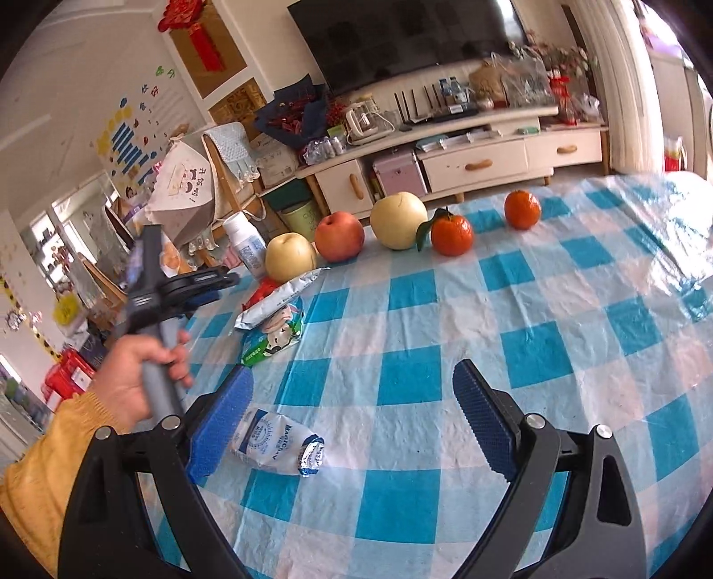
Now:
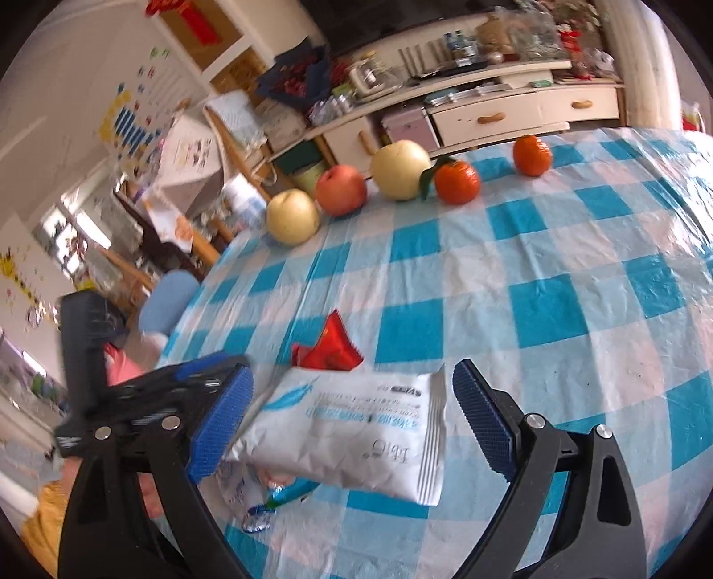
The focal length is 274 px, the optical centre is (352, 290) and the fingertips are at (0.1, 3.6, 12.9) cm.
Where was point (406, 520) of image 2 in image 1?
[414, 546]
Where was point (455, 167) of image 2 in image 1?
[452, 221]
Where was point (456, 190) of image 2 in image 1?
[452, 243]
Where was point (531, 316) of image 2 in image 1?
[521, 360]
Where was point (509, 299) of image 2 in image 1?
[501, 345]
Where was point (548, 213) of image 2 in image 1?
[536, 263]
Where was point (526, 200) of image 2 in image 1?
[516, 252]
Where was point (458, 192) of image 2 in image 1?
[453, 245]
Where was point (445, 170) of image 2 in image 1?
[442, 223]
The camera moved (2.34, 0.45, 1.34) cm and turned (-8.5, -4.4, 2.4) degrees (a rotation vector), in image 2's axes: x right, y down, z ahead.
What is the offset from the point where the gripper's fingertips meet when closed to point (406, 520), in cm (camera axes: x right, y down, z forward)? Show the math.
Same point in image 1: (414, 546)
Lens distortion: too large to triangulate
Depth by eye: about 12.1 cm
Right of the camera: about 3.3 cm
Down from the camera: about 14.2 cm
From the fingertips = (right, down, depth) - fingertips = (3.3, 14.2, 12.1) - (0.1, 3.6, 12.9) = (3.2, 10.6, -0.8) cm
Would the fingertips close on that exact spot? no
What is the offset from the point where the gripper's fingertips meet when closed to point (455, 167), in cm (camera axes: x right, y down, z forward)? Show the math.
Same point in image 1: (452, 221)
Lens distortion: too large to triangulate
Depth by eye: about 26.8 cm
Right of the camera: about 11.6 cm
Down from the camera: about -13.8 cm
From the fingertips = (right, down, depth) - fingertips = (11.6, -13.8, 26.8) - (0.1, 3.6, 12.9) = (11.5, -17.4, 13.9) cm
Would the fingertips close on that exact spot? no
